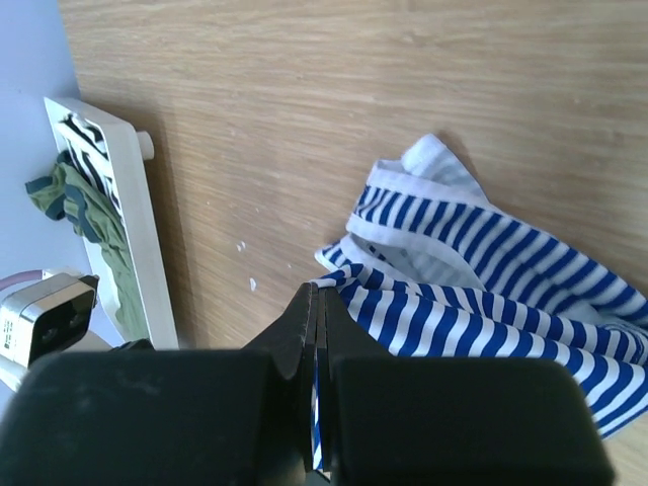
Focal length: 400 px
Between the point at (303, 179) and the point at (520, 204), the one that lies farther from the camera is the point at (303, 179).
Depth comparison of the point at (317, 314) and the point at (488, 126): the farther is the point at (488, 126).
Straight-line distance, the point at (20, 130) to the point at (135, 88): 24.5 cm.
